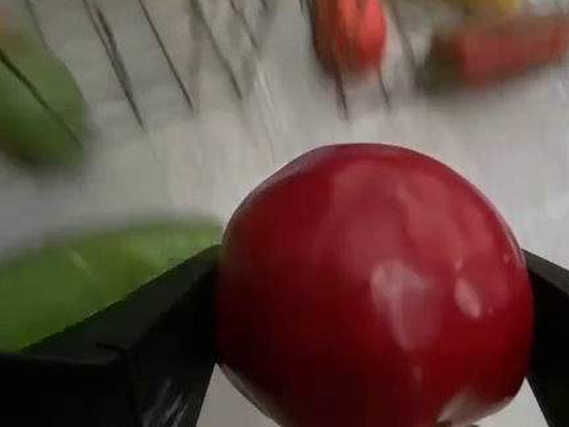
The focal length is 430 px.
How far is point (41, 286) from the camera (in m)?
0.161
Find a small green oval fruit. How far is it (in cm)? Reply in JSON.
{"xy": [30, 108], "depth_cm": 19.2}
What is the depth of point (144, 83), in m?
0.241
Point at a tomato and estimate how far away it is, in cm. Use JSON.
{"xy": [376, 295], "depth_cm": 6.7}
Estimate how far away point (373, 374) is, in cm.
6.6
